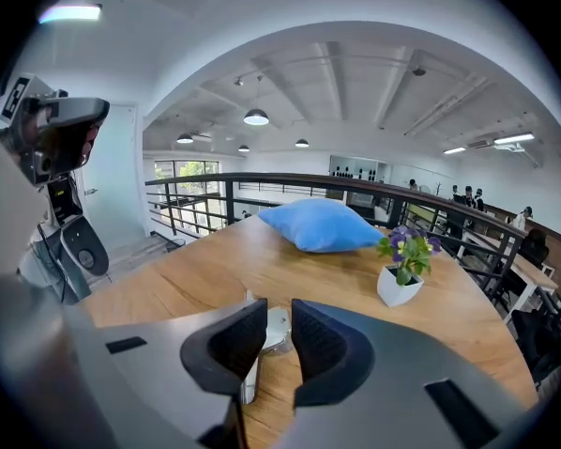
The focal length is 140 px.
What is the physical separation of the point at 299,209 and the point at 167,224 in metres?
2.623

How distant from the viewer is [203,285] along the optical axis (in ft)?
0.873

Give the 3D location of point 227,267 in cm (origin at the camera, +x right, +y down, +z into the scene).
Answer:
(-13.3, 10.7, 33.3)

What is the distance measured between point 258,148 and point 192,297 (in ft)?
26.000

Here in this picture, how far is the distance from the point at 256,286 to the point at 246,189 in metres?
8.318

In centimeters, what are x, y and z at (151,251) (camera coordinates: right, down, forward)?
(-192.4, 38.0, 165.0)

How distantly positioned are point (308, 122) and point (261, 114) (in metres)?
3.705

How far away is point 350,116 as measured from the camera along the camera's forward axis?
14.599ft

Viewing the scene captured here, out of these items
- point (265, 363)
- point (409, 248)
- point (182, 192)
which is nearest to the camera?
point (265, 363)

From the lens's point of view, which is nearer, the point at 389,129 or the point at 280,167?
the point at 389,129

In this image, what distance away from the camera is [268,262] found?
0.365 metres

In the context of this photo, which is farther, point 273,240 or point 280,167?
point 280,167

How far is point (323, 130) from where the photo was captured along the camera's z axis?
543.4 centimetres

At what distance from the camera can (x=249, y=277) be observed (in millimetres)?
305

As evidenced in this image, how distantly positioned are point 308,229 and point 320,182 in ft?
2.185

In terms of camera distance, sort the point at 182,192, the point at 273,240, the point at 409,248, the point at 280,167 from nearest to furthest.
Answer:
the point at 409,248 < the point at 273,240 < the point at 182,192 < the point at 280,167

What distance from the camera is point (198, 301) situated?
0.226 meters

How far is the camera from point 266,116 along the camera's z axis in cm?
252.6

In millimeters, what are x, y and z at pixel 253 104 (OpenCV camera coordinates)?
(-914, -4178, 4084)

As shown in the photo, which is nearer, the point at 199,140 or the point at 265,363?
the point at 265,363

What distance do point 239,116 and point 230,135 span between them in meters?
0.981

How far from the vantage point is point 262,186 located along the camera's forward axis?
7693mm

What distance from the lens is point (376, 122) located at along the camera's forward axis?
4137mm
